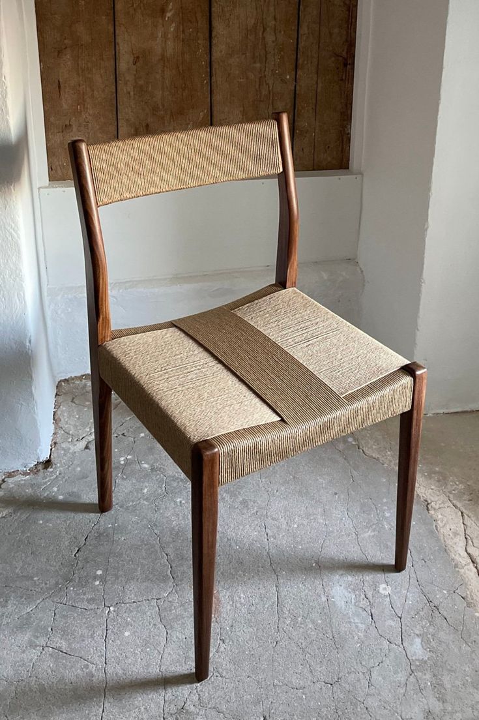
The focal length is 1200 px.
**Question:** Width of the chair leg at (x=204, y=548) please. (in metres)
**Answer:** 0.03m

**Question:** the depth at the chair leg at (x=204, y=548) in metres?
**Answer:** 1.93m

